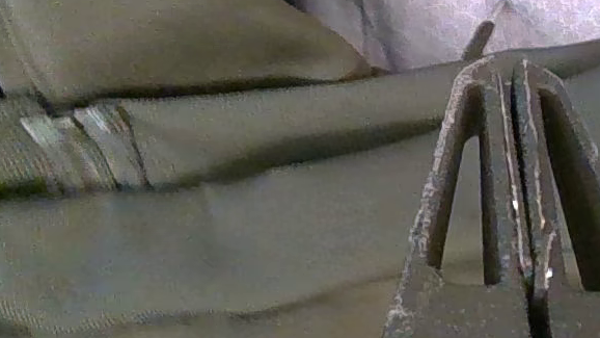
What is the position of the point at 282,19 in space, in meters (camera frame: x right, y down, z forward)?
(-0.005, -0.047, 0.211)

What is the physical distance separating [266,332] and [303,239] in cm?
5.6

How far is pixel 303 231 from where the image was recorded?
0.710 feet

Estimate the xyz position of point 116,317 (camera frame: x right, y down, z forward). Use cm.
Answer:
(-6.3, 5.2, 26.4)

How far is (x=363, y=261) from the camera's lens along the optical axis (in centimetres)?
20.8

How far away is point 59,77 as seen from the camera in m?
0.230

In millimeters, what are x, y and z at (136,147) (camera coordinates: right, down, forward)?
(-54, -8, 245)

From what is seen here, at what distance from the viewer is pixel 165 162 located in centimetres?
24.7

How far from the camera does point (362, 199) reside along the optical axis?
205 millimetres

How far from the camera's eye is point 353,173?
21.0cm

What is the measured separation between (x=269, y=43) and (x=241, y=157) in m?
0.043

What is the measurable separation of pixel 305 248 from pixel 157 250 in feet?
0.198

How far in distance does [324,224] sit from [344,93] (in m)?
0.042

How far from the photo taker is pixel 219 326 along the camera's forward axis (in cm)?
26.4

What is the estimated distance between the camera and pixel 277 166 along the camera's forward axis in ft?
0.783

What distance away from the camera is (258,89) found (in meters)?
0.231

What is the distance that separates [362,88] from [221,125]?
0.050 m

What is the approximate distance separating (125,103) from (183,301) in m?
0.071
